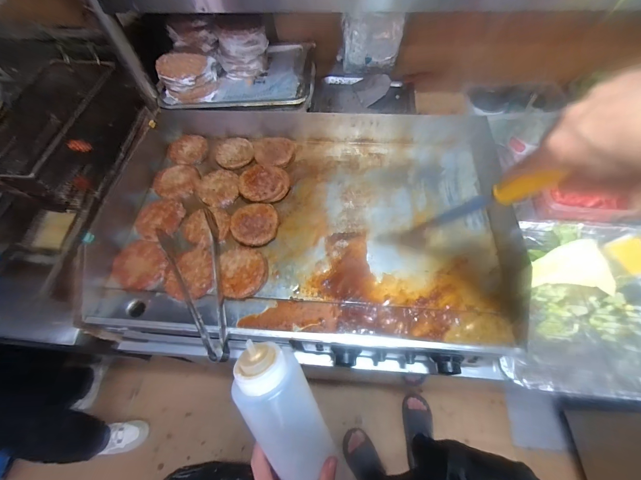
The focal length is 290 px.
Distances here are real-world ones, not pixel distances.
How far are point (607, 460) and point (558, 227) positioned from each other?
2.960ft

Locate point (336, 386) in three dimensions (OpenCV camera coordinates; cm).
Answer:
(6.8, 61.1, 120.7)

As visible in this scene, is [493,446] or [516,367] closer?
[516,367]

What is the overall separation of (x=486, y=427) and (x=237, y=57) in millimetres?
1556

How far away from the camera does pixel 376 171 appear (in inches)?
25.84

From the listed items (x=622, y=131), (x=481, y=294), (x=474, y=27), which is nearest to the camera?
(x=622, y=131)

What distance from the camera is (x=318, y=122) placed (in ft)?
2.222

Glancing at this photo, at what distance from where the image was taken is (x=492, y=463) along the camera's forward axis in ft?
1.326

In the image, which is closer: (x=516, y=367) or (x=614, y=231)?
(x=516, y=367)

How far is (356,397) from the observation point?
1.191 meters

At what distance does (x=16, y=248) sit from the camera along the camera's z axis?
734 mm

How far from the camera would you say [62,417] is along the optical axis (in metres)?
1.081

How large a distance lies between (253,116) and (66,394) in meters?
1.247

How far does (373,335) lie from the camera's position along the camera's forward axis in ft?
1.627

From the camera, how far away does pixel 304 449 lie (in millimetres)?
341

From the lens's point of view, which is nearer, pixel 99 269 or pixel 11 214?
pixel 99 269

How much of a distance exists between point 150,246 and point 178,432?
3.168 feet

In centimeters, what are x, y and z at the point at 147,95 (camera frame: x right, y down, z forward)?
(-37.3, -31.3, 62.8)

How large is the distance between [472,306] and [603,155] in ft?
1.177

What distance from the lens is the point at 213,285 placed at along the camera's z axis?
535 millimetres

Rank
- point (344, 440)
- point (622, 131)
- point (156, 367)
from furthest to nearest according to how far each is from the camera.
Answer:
point (156, 367) → point (344, 440) → point (622, 131)

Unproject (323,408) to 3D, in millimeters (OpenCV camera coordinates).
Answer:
(12, 685, 1184)
